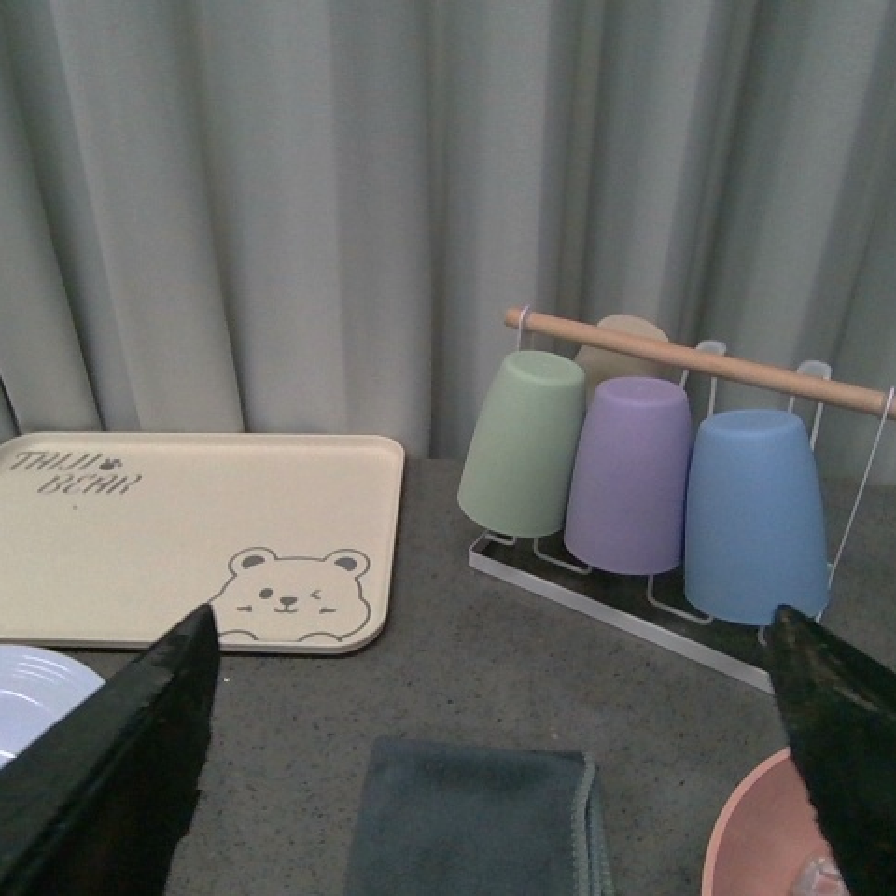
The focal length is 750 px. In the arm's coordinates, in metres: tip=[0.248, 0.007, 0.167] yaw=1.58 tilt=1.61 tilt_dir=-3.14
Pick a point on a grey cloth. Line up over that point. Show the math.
Grey cloth: at (475, 822)
Where the gripper would land: below the picture
Gap right in the picture ≈ 0.012 m
Gap up in the picture ≈ 0.160 m
Picture right, in the arm's axes = (cos(yaw), sin(yaw)) = (cos(1.58), sin(1.58)) = (-0.009, 1.000)
Picture up, in the arm's axes = (-sin(yaw), cos(yaw)) = (-1.000, -0.009)
Move = gap right × picture right + gap up × picture up = 0.012 × (-0.009, 1.000) + 0.160 × (-1.000, -0.009) = (-0.160, 0.011) m
Target = tip + move = (0.248, 0.007) + (-0.160, 0.011) = (0.088, 0.018) m
Distance to move = √((-0.160)² + 0.011²) = 0.160 m
Lined up already (within 0.02 m)? 0.160 ≥ 0.02, so no
